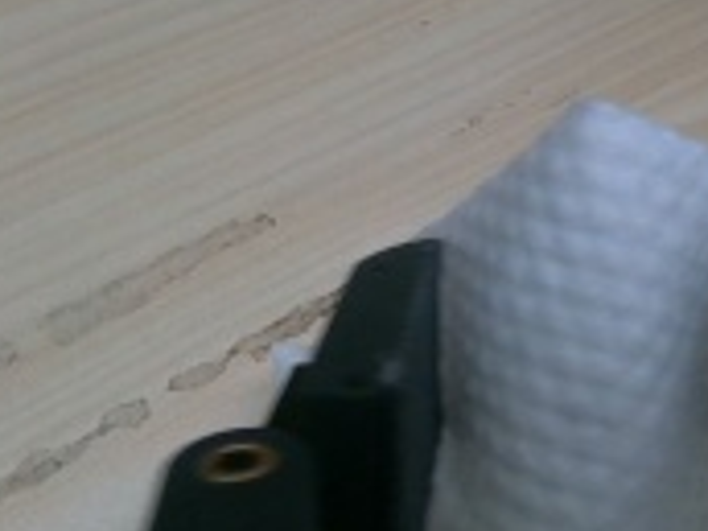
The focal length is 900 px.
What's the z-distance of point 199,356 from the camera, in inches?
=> It's roughly 6.5 in from the lens.
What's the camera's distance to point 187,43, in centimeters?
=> The camera is 21.3 cm from point 187,43.
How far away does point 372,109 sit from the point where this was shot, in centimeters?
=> 19.4 cm, roughly.
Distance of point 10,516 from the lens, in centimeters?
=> Roughly 15.2 cm from the viewpoint.
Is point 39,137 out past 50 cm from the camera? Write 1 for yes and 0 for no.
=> 0
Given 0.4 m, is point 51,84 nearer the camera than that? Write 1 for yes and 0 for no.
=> 1
